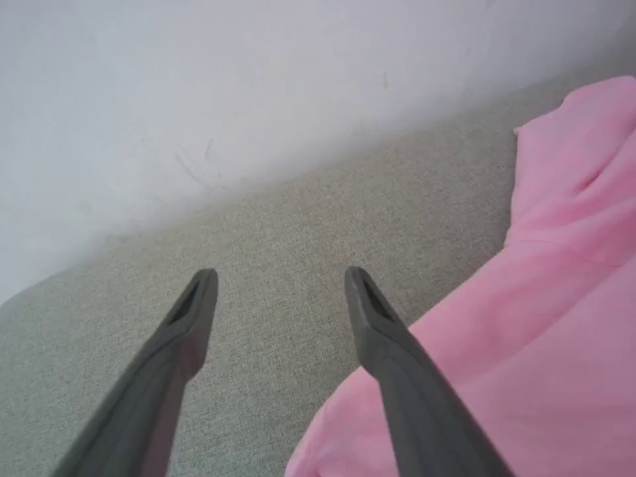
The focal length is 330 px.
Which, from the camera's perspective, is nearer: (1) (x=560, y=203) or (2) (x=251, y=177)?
(1) (x=560, y=203)

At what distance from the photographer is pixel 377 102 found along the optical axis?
1.144 ft

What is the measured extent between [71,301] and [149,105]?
0.662 ft

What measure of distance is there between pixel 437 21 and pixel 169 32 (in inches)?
9.44

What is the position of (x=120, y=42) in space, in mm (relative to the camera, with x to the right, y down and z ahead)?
(-150, -150, 229)

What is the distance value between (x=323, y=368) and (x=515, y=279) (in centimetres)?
12.5

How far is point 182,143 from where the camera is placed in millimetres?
310

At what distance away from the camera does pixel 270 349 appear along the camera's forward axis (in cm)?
22.0

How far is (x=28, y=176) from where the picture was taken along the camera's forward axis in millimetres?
281

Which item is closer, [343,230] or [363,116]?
[343,230]

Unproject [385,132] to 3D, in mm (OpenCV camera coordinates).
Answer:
(78, -125, 384)

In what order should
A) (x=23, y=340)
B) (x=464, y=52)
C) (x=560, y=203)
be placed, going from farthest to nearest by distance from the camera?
(x=464, y=52), (x=23, y=340), (x=560, y=203)

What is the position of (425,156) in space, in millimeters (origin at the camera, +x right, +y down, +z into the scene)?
(98, -76, 303)

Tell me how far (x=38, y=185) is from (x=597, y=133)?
488 mm

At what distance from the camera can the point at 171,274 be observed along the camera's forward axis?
0.287m

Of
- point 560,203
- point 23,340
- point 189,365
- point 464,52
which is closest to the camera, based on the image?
point 189,365

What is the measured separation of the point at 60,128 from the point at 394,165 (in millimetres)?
299

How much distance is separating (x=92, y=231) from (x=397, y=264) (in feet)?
1.106

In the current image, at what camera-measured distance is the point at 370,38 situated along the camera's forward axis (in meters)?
0.293

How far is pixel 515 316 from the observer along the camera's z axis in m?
0.186

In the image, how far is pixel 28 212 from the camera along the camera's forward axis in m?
0.309

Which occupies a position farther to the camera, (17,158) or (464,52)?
(464,52)

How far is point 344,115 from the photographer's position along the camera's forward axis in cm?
34.8
